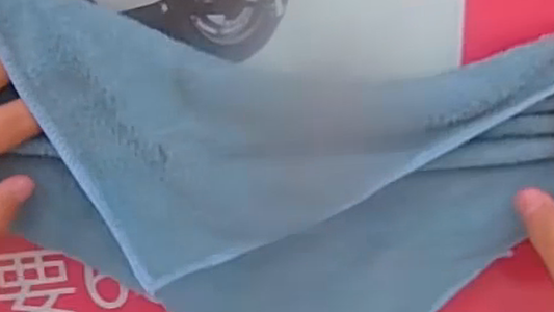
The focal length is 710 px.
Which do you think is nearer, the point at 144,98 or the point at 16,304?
the point at 144,98

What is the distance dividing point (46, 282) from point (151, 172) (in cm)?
12.3

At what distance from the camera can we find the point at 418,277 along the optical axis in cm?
42.7

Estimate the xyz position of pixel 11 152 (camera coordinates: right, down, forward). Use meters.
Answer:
(-0.131, -0.003, 0.339)

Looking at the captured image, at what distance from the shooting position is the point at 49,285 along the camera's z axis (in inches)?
16.34

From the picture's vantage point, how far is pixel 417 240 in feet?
1.39

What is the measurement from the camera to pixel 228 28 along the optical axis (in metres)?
0.38

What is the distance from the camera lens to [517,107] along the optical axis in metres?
0.37

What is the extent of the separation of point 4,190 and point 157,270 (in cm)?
8.6

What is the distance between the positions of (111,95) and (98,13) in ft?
0.12

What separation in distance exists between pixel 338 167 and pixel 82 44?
136mm

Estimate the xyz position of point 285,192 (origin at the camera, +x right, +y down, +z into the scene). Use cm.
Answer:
(0.3, 1.8, 35.6)

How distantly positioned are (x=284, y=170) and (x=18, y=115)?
5.21 inches

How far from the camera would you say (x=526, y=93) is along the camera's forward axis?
1.217ft

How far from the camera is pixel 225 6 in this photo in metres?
0.38

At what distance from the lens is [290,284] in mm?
420

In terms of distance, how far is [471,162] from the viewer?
40.5cm

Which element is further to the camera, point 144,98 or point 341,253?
point 341,253

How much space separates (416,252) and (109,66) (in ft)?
0.68

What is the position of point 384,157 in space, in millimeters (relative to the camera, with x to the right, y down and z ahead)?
(50, 2, 362)
